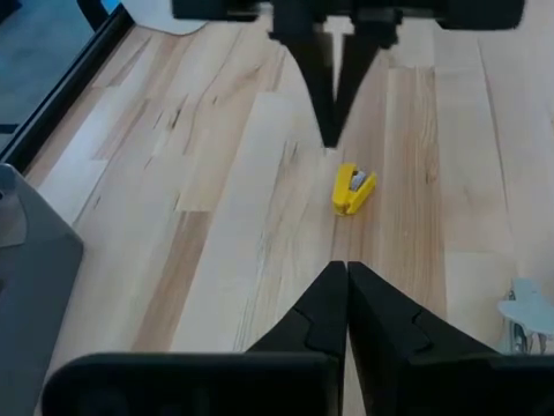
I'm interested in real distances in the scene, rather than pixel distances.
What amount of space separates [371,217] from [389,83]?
0.15 meters

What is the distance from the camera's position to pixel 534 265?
0.729 feet

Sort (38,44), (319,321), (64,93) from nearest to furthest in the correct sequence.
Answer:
(319,321) < (64,93) < (38,44)

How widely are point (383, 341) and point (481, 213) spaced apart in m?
0.22

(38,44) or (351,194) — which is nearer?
(351,194)

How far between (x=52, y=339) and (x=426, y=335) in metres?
0.29

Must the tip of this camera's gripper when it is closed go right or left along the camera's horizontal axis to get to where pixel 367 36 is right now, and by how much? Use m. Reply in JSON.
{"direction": "right", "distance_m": 0.028}

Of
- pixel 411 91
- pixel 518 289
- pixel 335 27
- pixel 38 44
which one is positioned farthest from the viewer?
pixel 38 44

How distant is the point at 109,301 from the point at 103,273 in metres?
0.03

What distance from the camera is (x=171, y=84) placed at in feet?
1.43

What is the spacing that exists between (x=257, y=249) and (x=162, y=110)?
0.706ft

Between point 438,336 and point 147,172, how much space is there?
33.6 cm

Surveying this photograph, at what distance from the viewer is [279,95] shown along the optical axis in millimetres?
380

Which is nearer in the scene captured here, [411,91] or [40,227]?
[40,227]

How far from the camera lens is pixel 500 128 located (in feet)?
0.95

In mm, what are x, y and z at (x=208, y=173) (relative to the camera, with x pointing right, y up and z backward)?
(-60, 30, -339)

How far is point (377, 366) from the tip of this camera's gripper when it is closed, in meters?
0.04

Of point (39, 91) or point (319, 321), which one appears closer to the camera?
point (319, 321)

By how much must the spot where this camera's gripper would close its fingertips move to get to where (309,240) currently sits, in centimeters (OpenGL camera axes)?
(0.4, -0.4, -16.7)

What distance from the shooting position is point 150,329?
0.27 meters

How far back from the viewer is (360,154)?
0.31 metres

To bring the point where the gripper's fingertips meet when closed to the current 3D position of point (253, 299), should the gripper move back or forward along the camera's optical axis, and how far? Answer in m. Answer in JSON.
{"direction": "forward", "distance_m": 0.151}

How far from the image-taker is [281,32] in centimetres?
20.8

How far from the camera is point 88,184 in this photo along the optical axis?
14.53 inches

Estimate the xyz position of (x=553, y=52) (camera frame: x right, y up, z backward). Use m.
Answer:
(0.259, 0.146, -0.325)

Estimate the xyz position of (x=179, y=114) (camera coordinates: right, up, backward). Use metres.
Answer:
(-0.100, 0.096, -0.400)

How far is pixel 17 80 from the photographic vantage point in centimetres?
239.1
